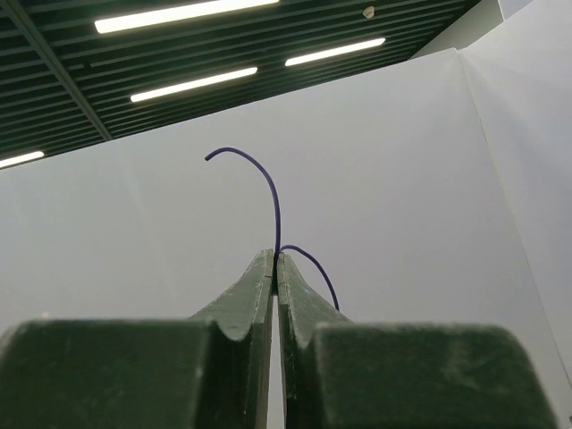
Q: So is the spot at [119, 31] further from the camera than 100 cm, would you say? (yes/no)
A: Yes.
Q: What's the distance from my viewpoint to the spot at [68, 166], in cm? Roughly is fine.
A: 65 cm.
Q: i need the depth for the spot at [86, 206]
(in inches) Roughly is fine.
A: 26 in.
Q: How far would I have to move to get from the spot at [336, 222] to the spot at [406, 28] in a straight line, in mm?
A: 3463 mm.
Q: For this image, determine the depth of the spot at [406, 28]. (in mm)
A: 3436 mm.
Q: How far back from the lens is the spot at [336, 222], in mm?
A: 763 mm.
